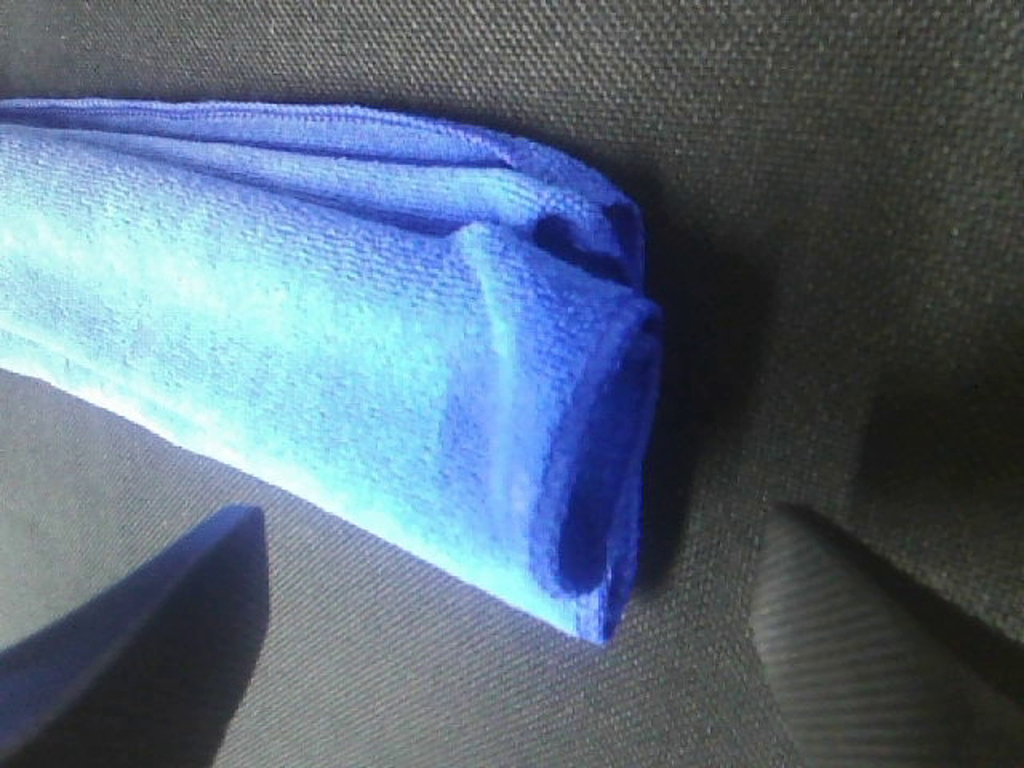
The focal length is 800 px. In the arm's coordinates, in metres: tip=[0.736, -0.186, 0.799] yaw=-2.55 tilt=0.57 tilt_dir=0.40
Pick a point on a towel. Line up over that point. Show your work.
Towel: pixel (386, 312)
Going straight down, the gripper lands at: (528, 552)
Error right in the image ≈ -0.034 m
Error up in the image ≈ 0.032 m
Image right, in the arm's axes = (cos(yaw), sin(yaw)) = (cos(-2.55), sin(-2.55)) = (-0.830, -0.558)
Image up, in the arm's axes = (-sin(yaw), cos(yaw)) = (0.558, -0.830)
Move = error right * image right + error up * image up = -0.034 * (-0.830, -0.558) + 0.032 * (0.558, -0.830) = (0.046, -0.008) m
Target = tip + move = (0.736, -0.186) + (0.046, -0.008) = (0.782, -0.194) m
Distance to move = sqrt(0.046^2 + (-0.008)^2) = 0.047 m
Lined up already (within 0.02 m)? 0.047 >= 0.02, so no
